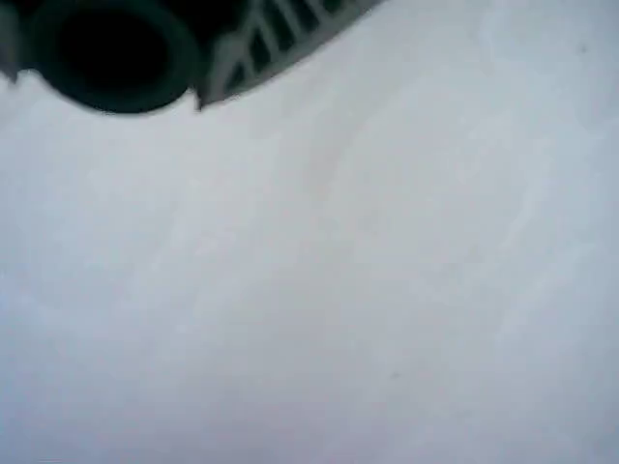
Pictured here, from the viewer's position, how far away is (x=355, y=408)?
283 mm

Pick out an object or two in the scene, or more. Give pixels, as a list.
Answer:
- black sleeve [111, 53]

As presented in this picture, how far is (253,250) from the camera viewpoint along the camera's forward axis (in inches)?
10.79

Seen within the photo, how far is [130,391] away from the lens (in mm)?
278

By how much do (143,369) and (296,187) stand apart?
15.1 centimetres

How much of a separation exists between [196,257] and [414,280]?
0.138m

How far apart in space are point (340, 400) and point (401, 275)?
0.297 feet

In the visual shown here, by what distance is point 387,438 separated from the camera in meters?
0.285

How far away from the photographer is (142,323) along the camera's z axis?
10.86 inches

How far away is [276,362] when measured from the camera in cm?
28.0

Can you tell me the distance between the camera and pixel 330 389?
0.925 ft

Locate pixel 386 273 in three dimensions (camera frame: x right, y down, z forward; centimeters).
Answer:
(4.2, 2.6, 27.7)

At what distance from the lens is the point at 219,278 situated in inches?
10.82

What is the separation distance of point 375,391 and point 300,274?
9.1 cm

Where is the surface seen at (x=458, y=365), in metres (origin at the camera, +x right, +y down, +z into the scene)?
(0.090, 0.086, 0.283)
